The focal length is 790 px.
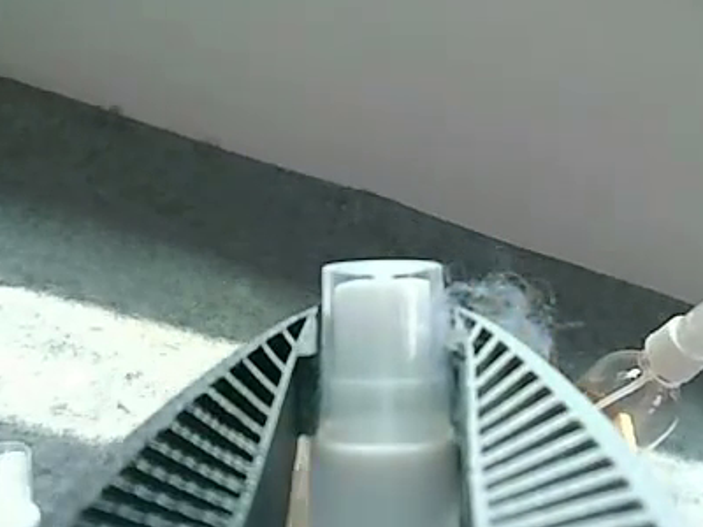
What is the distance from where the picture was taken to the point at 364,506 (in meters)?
0.117

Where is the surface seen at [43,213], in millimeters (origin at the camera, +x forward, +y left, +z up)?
(395, 153, 25)

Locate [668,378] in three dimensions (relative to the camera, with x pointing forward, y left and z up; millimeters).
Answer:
(324, -129, -46)

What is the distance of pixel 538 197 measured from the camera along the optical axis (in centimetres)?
52.0

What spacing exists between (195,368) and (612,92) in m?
0.288

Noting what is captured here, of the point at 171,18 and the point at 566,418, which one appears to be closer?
the point at 566,418

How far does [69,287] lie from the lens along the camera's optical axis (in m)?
0.369

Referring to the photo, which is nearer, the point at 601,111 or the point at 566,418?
the point at 566,418

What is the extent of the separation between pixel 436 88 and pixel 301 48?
3.29 inches

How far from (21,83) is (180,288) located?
0.169 metres

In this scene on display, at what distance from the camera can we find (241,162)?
49.1cm

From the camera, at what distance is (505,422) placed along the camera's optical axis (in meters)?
0.107

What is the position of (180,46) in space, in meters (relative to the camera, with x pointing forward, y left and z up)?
(0.445, 0.097, 0.123)

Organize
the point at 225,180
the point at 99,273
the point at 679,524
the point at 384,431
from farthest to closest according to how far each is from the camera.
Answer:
the point at 225,180 > the point at 99,273 > the point at 384,431 > the point at 679,524

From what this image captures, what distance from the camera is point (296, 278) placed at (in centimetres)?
43.6

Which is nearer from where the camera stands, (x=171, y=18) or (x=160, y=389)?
(x=160, y=389)

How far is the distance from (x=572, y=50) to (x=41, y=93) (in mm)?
307

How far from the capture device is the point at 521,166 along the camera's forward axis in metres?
0.503

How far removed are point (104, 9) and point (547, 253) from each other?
32.8 cm

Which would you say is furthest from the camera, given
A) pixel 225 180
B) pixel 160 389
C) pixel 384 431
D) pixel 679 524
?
pixel 225 180

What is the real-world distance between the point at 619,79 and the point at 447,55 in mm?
103

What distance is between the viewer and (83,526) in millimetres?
89

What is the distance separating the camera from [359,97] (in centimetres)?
46.8
